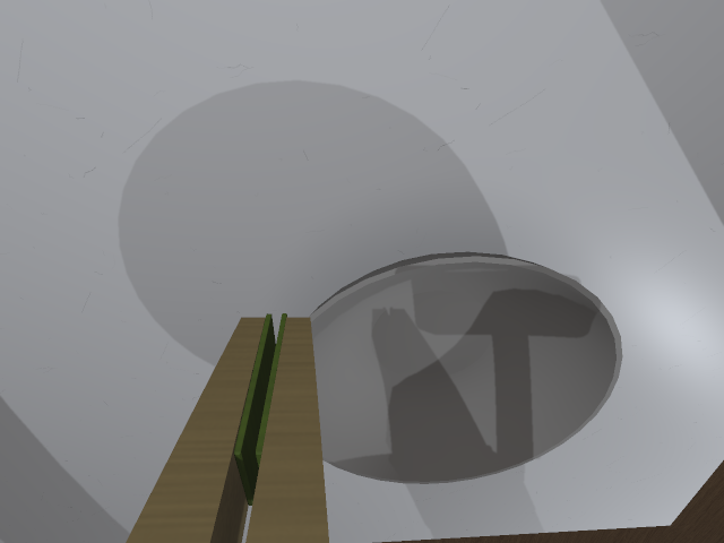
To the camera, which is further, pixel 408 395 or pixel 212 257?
pixel 408 395

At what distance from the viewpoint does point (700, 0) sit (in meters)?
0.167

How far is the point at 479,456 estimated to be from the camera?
0.286m

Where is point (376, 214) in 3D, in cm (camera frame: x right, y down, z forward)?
(0.8, -3.1, 21.9)

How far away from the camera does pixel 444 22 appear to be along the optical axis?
169mm

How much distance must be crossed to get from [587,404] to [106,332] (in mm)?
302

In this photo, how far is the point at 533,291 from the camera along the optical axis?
0.228 m

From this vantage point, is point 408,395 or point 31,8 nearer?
point 31,8

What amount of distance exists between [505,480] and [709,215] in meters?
0.283

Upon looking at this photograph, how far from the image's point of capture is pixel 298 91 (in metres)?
0.182

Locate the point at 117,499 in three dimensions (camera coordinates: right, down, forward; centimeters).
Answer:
(-23.1, 21.5, 38.6)

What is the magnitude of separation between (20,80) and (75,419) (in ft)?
0.819

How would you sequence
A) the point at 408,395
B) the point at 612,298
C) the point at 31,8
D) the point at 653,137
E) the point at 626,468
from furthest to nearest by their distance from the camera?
the point at 626,468 > the point at 408,395 > the point at 612,298 > the point at 653,137 > the point at 31,8

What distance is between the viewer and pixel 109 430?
1.062 feet

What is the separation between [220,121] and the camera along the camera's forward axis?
18.9 cm

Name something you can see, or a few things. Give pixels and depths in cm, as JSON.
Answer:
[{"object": "bowl", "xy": [458, 367], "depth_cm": 28.5}]

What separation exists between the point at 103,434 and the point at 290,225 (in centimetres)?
25.1

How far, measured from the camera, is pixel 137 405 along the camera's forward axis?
307mm
